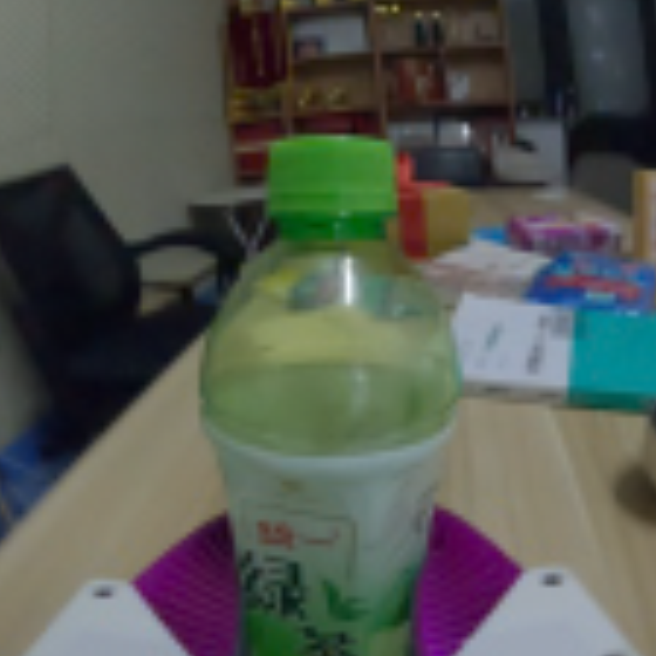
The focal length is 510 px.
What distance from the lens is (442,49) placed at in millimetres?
2691

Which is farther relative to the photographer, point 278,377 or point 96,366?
point 96,366

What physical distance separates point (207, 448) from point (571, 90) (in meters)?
3.402

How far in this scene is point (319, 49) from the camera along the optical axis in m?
2.889

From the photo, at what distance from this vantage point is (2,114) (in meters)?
1.312

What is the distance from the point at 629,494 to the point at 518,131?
2952 mm

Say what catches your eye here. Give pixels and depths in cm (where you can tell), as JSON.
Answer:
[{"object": "clear bottle", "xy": [330, 442]}, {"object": "wooden table", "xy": [612, 530], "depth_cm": 25.1}]

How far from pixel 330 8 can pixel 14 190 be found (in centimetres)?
234.7

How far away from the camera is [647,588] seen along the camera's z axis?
0.202 metres

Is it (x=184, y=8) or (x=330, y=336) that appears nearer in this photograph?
(x=330, y=336)

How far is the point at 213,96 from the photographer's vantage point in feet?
9.219

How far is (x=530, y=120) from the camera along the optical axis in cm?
277.6

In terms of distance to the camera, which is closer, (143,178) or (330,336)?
(330,336)

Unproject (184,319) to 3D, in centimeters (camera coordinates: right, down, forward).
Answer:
(-43.9, -2.4, 152.6)

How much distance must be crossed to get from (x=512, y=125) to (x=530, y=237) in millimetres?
2402

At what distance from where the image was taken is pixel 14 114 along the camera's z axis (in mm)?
1367

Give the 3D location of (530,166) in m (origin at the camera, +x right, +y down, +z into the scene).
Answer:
(1.105, -0.870, 2.546)

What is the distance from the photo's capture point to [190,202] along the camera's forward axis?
2.646m
